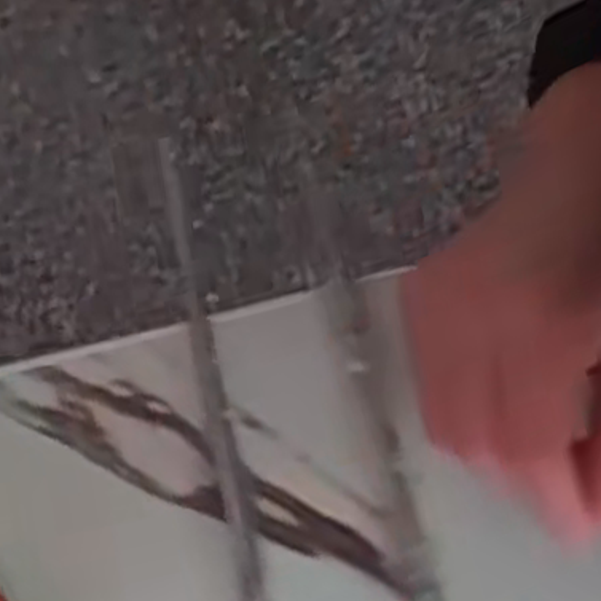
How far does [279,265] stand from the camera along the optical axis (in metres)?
1.181

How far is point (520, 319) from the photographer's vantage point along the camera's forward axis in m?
0.310

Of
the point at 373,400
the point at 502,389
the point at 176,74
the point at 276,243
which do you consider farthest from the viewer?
the point at 176,74

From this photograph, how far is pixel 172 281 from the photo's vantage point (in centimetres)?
118.3

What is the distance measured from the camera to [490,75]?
1.261m

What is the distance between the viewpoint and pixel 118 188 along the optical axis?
48.13 inches

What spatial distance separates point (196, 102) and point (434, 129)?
0.271m

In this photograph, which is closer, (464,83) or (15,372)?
(15,372)

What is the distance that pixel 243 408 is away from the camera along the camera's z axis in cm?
36.1

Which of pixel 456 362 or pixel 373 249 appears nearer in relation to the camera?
pixel 456 362

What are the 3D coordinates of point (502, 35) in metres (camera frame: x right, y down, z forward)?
(0.233, -0.303, 1.294)

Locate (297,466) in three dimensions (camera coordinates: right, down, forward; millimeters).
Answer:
(-1, 53, 351)

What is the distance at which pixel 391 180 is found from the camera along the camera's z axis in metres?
1.210

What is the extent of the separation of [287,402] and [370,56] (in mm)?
978

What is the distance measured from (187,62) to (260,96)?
0.339 feet

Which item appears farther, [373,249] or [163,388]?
[373,249]

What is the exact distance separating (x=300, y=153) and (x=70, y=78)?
0.933 ft

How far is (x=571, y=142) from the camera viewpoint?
0.354 m

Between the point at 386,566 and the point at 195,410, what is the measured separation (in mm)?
81

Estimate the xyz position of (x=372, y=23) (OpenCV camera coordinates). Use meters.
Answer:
(0.082, -0.315, 1.293)

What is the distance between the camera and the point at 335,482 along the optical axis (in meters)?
0.347

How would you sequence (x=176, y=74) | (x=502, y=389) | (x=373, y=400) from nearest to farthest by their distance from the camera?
(x=502, y=389) → (x=373, y=400) → (x=176, y=74)

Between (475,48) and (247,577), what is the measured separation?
3.404ft
